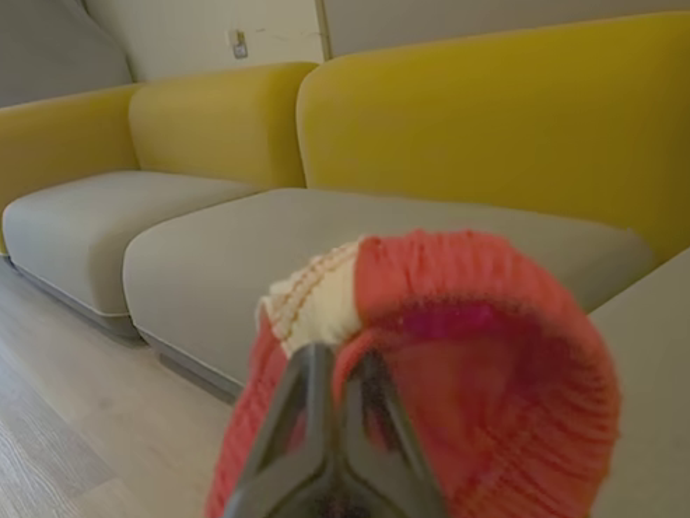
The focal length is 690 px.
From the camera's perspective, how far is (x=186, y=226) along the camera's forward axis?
1.658 meters

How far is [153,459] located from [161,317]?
376 mm

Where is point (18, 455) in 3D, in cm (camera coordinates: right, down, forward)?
(-70.9, 42.7, 146.9)

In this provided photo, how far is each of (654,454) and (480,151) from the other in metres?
1.017

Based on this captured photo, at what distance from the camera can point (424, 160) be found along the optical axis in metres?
1.639

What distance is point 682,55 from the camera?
3.804ft

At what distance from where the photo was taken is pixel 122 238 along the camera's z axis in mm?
1838

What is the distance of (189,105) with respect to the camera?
2453mm

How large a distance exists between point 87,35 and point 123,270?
213.0 centimetres

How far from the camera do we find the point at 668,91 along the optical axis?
1161mm

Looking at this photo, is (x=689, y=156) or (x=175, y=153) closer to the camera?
(x=689, y=156)

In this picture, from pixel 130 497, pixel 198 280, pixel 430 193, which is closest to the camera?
pixel 130 497

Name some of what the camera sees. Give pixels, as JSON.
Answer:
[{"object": "ribbed red hem", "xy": [500, 402]}]

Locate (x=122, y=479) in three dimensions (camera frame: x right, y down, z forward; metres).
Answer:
(-0.434, 0.428, 1.316)

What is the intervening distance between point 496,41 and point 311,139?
0.675 m

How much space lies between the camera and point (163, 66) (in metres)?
3.185

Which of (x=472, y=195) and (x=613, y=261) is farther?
(x=472, y=195)

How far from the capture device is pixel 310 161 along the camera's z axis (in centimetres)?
201.9
